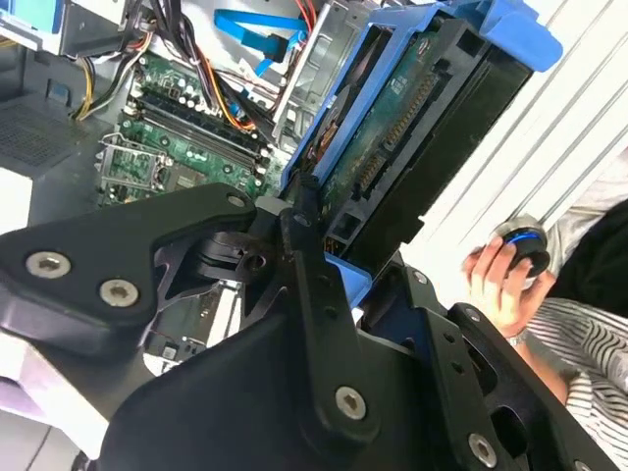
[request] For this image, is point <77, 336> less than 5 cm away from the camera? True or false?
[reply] false
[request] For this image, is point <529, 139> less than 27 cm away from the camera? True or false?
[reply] false
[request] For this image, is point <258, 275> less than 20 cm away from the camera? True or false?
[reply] true
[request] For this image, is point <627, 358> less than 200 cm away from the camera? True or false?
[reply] true
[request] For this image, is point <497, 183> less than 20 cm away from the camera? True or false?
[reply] false
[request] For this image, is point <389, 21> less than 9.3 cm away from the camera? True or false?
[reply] false
